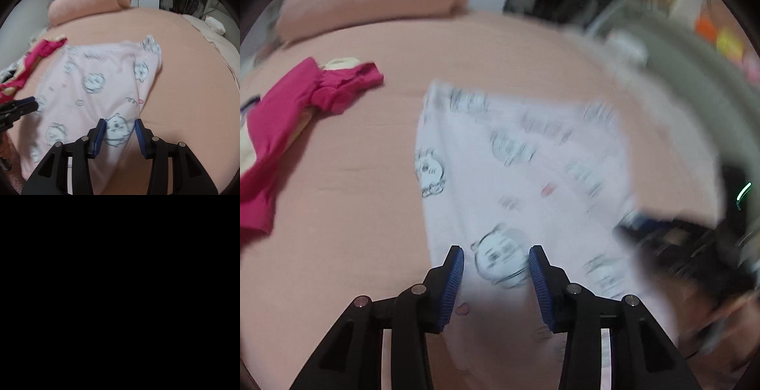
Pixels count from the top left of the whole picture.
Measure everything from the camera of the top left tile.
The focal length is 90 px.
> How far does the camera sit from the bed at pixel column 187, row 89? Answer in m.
0.15 m
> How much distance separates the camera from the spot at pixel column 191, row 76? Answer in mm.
159 mm
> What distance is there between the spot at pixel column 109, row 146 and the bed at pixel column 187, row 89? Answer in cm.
17 cm
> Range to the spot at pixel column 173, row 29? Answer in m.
0.29 m
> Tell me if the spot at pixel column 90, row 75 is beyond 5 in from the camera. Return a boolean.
True
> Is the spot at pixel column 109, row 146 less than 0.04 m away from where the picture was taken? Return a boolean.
False
